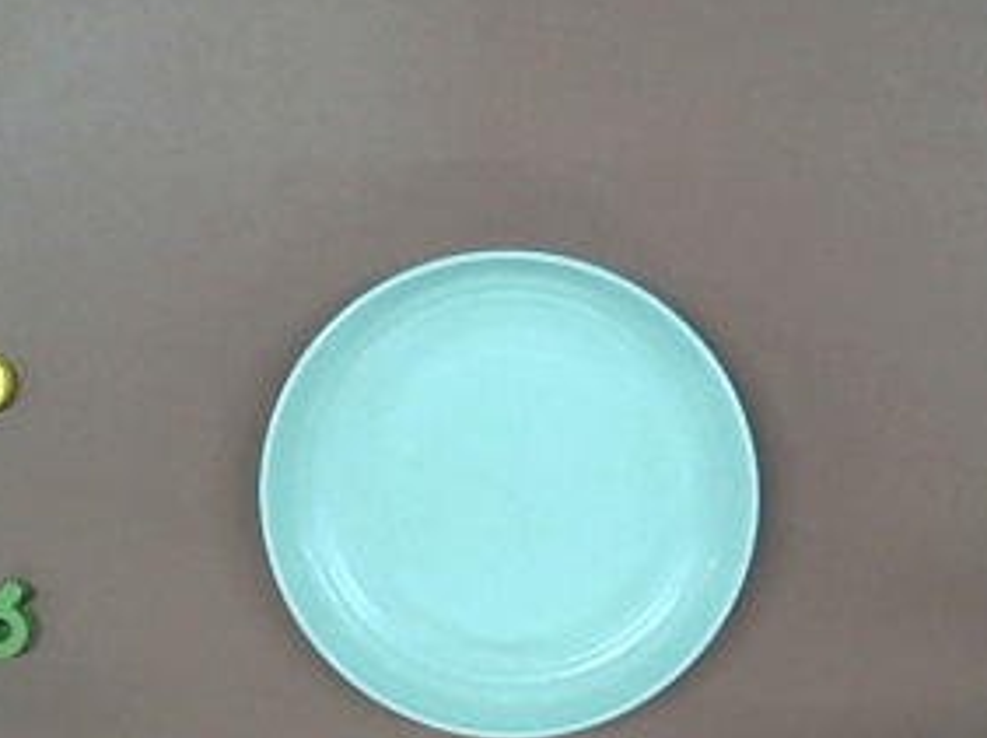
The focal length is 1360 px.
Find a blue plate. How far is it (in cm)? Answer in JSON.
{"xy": [509, 452], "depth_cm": 55.8}
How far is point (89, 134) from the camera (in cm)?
54.9
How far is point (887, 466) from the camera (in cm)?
55.7
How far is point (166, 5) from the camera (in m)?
0.540
